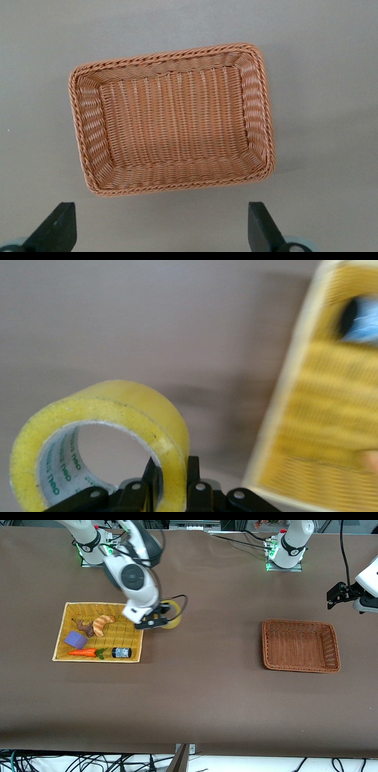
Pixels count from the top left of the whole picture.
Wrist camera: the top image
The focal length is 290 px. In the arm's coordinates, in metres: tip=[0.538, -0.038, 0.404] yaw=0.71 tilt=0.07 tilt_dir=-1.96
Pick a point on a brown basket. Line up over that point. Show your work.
Brown basket: pixel (85, 133)
Going straight down, the gripper lands at: (189, 105)
Gap right in the image: about -0.186 m
Gap up in the image: about -0.040 m
Image right, in the arm's axes = (cos(yaw), sin(yaw)) = (cos(0.71), sin(0.71)) = (0.758, 0.652)
Image up, in the arm's axes = (-sin(yaw), cos(yaw)) = (-0.652, 0.758)
Move = gap right * image right + gap up * image up = -0.186 * (0.758, 0.652) + (-0.040) * (-0.652, 0.758) = (-0.115, -0.152) m
Target = tip + move = (0.538, -0.038) + (-0.115, -0.152) = (0.423, -0.190) m
Length of the move = sqrt((-0.115)^2 + (-0.152)^2) = 0.191 m
Lined up before moving (within 0.02 m)? 0.191 >= 0.02, so no
